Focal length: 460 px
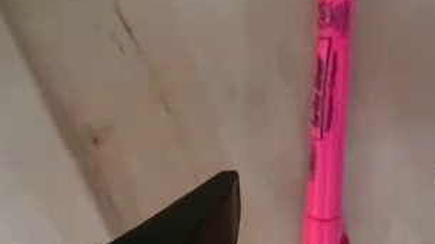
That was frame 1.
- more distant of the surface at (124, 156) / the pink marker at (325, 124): The surface at (124, 156)
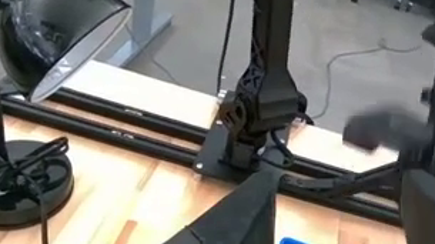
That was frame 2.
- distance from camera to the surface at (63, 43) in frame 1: 0.139 m
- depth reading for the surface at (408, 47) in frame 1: 0.121 m
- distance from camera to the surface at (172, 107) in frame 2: 0.795 m
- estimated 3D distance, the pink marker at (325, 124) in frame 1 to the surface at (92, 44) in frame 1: 0.070 m
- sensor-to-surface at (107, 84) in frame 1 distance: 0.141 m
